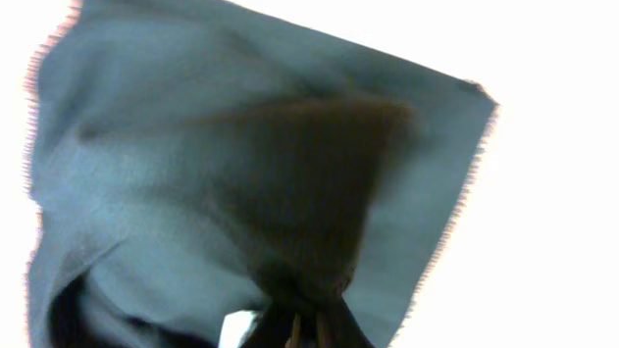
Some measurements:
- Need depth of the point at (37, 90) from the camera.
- 18.0 cm
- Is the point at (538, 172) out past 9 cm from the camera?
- yes
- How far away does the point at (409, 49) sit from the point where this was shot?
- 15.5 cm
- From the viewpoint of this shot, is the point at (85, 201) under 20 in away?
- yes
